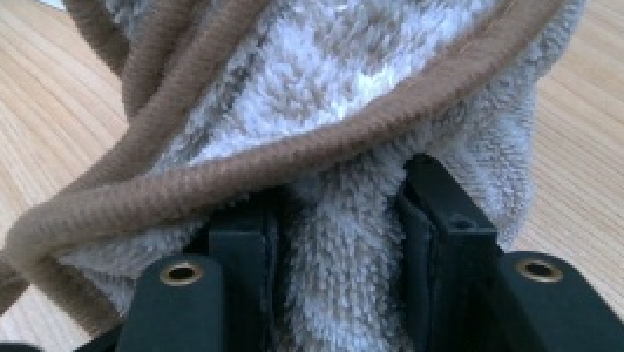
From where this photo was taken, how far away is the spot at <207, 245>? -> The camera is 8.1 centimeters from the spot at <207, 245>.
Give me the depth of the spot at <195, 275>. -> About 6.7 centimeters from the camera.
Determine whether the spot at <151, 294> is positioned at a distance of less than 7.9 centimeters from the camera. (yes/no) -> yes
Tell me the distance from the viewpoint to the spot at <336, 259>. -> It's roughly 8.2 centimeters from the lens.
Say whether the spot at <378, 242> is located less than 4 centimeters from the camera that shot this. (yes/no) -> no
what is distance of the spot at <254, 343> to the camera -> The spot at <254, 343> sits about 7.6 centimeters away.
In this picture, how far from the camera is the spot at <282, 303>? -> Maybe 8.3 centimeters.
